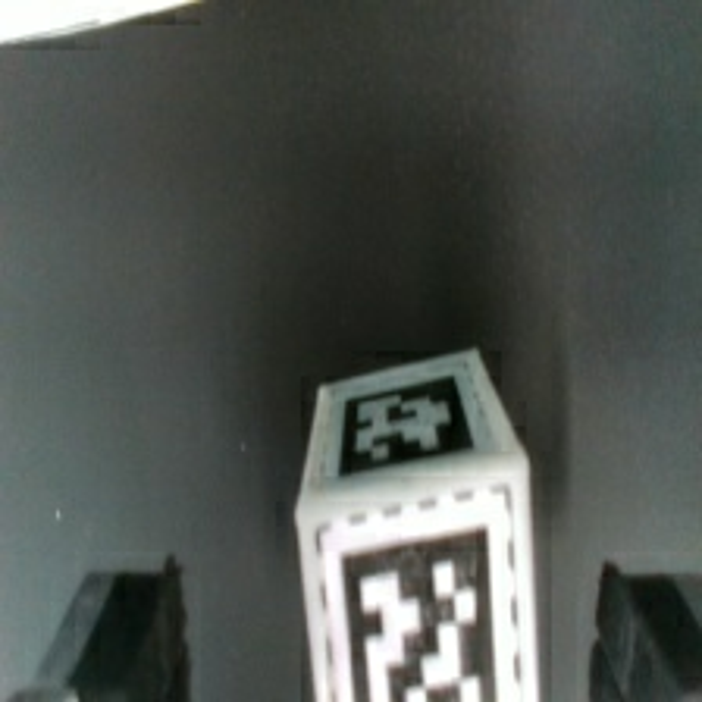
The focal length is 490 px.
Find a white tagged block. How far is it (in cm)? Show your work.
Location: (415, 509)
Edges: (299, 534), (530, 525)
Size in pixels = √((530 - 299)² + (534 - 525)²) = 231 px
True size ≈ 3.1 cm
Depth = focal length × true size / size in pixels = 490 × 3.1 / 231 = 6.6 cm
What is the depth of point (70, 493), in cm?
10.0
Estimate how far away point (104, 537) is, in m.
0.101
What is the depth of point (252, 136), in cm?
8.9
